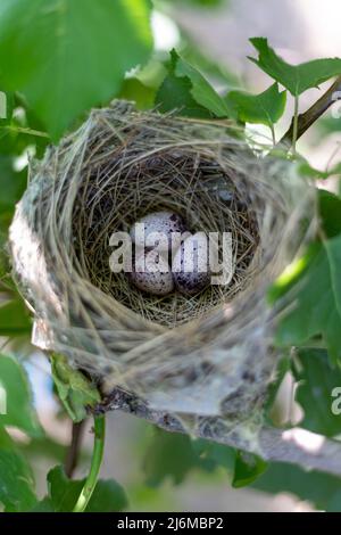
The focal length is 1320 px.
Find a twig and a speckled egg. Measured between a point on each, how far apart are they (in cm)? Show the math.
Twig: pixel (74, 449), depth ≈ 45.4 cm
Speckled egg: pixel (192, 265), depth ≈ 41.9 cm
Difference across the image ≈ 7.5 cm
Depth difference = 45.4 - 41.9 = 3.5 cm
Distance = √(difference across the image² + depth difference²) = √(7.5² + 3.5²) = 8.3 cm
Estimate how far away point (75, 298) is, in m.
0.363
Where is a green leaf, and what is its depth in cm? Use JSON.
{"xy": [73, 491], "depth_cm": 40.4}
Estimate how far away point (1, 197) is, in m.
0.419
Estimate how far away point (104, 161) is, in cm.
39.8
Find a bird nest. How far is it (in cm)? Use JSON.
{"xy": [129, 318], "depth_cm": 37.5}
